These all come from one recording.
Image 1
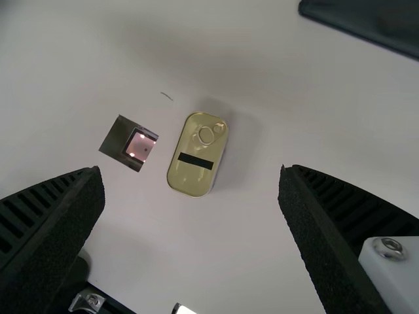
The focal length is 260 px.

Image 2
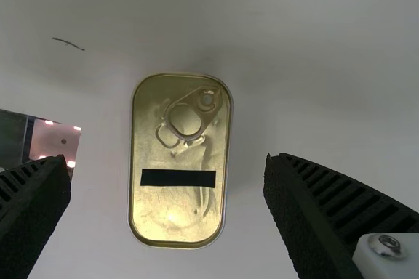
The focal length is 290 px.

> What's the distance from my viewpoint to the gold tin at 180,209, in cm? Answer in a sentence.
It's roughly 16.3 cm from the lens.
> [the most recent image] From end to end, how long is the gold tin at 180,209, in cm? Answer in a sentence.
I make the gold tin at 180,209 about 9.9 cm.
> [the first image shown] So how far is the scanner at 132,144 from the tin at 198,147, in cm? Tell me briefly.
~11.5 cm
